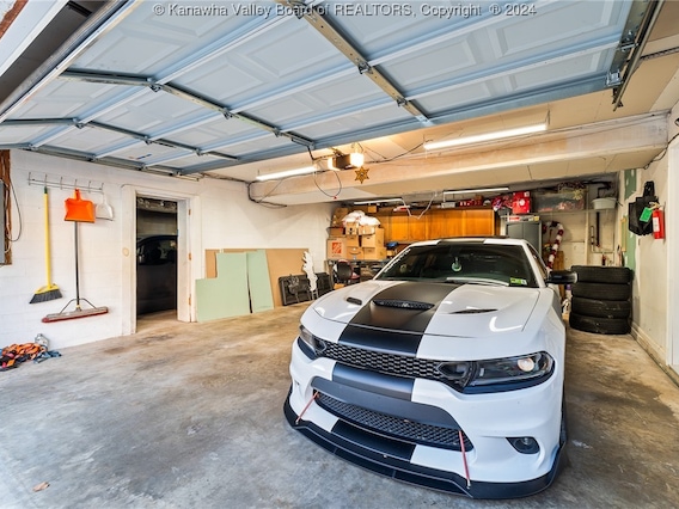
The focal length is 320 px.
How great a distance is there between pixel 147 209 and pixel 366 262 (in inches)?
199

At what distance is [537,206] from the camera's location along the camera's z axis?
681cm

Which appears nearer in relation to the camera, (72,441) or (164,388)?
(72,441)

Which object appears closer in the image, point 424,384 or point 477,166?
point 424,384

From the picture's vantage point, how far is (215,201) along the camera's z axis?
607cm

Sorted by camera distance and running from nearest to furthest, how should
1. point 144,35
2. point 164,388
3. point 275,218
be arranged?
1. point 144,35
2. point 164,388
3. point 275,218

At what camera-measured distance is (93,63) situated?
6.41ft

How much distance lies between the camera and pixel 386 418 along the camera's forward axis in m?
1.59

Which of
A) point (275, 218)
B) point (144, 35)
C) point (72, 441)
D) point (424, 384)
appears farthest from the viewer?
point (275, 218)

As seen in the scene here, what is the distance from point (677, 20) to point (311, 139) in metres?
2.79

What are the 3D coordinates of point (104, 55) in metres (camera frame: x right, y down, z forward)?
(-1.38, -1.17, 1.88)

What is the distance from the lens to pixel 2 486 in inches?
66.0

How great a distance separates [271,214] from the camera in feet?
23.9

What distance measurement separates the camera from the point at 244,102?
254 cm

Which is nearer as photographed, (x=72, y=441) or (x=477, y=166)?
(x=72, y=441)

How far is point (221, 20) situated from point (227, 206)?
194 inches

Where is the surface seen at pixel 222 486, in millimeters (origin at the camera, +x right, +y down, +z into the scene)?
(-597, 1196, 1636)

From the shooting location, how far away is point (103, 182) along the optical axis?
4607mm

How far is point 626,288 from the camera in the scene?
174 inches

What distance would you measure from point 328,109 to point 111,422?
115 inches

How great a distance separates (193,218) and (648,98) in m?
6.21

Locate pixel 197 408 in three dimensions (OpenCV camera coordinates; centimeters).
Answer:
(-111, 120, 250)

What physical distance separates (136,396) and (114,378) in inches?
25.2
